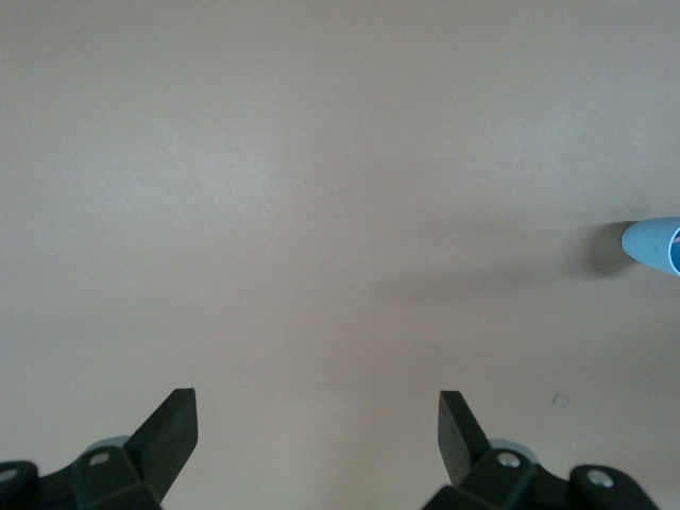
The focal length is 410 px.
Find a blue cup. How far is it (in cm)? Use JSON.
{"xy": [650, 241], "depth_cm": 52.3}
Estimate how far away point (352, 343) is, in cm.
61.6
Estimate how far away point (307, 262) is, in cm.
59.7
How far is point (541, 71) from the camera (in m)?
0.558
